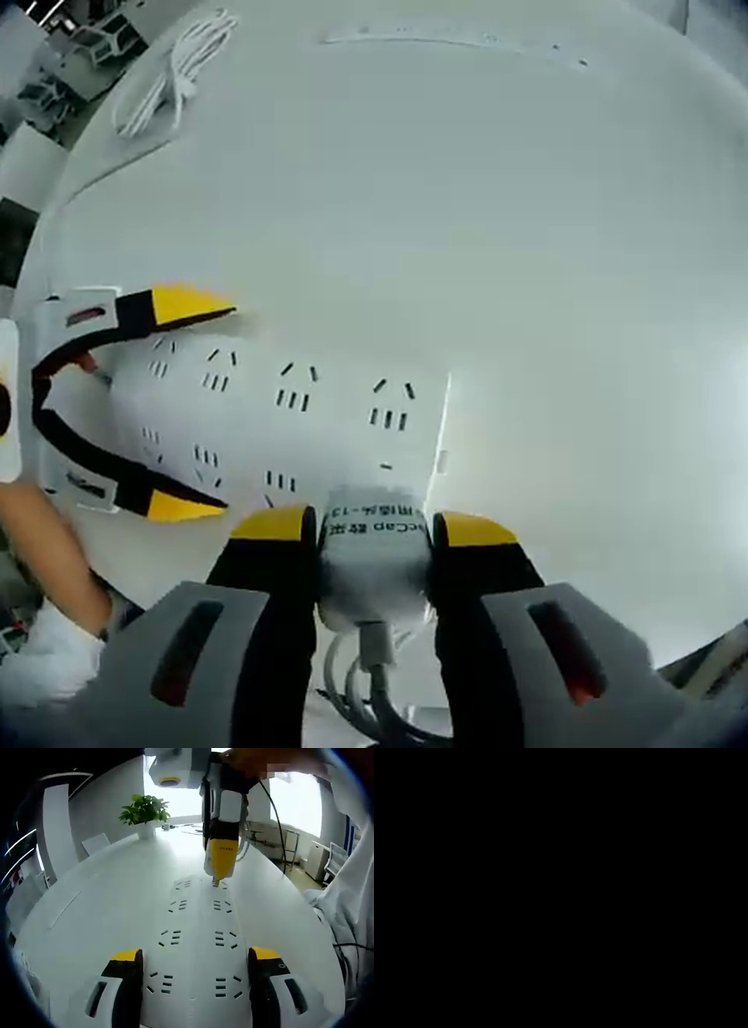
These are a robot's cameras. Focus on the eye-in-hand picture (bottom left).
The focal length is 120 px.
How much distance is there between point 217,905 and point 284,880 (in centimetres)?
21.0

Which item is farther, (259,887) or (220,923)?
(259,887)

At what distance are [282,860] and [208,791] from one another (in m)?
2.953

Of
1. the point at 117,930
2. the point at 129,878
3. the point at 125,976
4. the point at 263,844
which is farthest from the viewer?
the point at 263,844

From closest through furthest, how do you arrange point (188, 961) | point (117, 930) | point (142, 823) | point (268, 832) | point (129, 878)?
point (188, 961) → point (117, 930) → point (129, 878) → point (142, 823) → point (268, 832)

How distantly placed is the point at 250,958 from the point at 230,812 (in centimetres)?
13.3

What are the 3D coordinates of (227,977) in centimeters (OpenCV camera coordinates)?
(2.6, 6.4, 7.5)

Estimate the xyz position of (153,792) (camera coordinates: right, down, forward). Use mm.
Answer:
(-730, -1894, 1648)

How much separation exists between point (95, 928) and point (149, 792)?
2551mm

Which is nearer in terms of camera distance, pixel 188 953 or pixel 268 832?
pixel 188 953

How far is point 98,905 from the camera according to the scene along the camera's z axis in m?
0.203

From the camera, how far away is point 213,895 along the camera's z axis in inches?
6.22

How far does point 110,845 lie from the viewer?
37.23 inches

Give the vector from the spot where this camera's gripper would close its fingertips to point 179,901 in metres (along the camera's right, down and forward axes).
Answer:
(-0.015, -0.041, 0.030)

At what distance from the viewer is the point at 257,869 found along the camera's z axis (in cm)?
27.4

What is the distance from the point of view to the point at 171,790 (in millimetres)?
1658

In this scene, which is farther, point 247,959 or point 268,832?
point 268,832

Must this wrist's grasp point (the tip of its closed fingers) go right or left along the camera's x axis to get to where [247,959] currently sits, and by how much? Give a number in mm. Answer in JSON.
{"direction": "right", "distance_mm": 52}

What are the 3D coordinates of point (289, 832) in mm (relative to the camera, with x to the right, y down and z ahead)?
(1869, -1200, 1640)

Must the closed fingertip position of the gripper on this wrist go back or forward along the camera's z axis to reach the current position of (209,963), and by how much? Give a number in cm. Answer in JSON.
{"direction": "back", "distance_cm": 3.7}

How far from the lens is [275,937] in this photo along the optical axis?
0.125 m

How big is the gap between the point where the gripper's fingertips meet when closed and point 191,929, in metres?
0.018

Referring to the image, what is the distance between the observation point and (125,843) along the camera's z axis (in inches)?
32.79

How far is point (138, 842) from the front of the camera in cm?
71.8

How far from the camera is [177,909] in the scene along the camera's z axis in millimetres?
143

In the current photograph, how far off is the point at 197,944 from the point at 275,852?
2816 mm

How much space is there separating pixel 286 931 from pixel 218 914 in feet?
0.339
